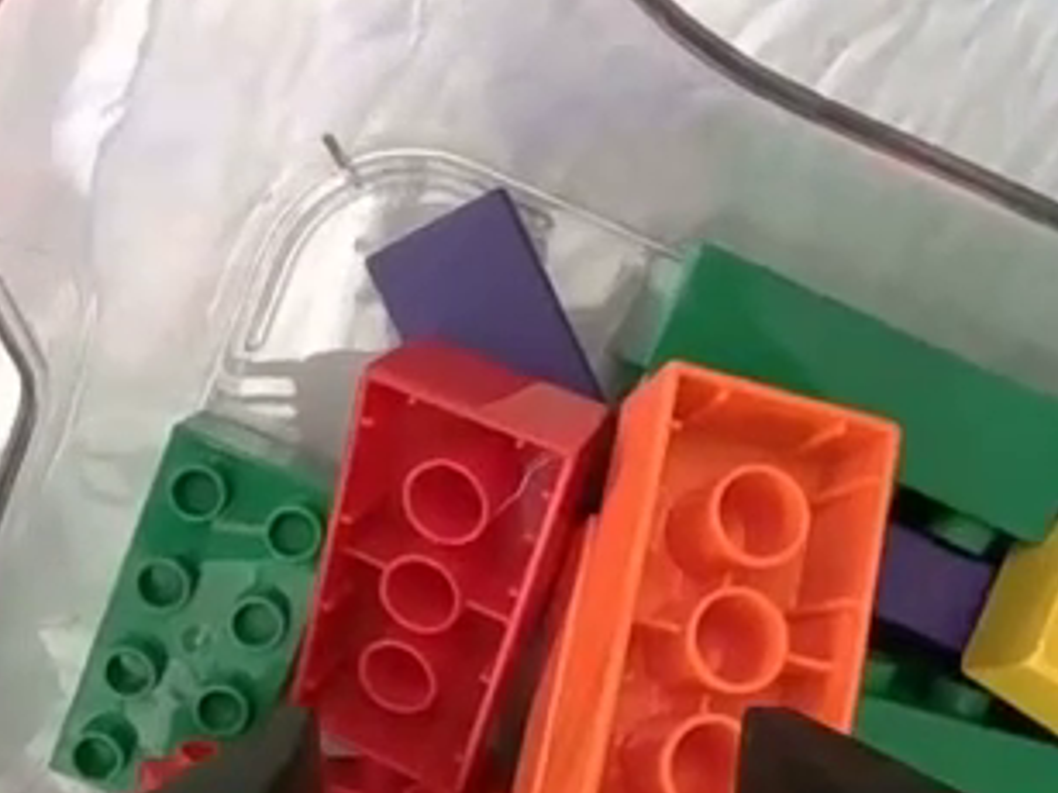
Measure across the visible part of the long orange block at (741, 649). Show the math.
Physical span ≈ 3.6 cm
Endpoints: (576, 605), (859, 682)
Span in pixels = √((859 - 576)² + (682 - 605)²) = 293 px
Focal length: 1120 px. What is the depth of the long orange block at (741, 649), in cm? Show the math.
Depth = focal length × physical span / span in pixels = 1120 × 3.6 / 293 = 13.8 cm
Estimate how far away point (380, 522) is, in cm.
16.5
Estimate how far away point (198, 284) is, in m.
0.192
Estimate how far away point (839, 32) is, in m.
0.178
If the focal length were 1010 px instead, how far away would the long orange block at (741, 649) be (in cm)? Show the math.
Depth = focal length × physical span / span in pixels = 1010 × 3.6 / 293 = 12.4 cm
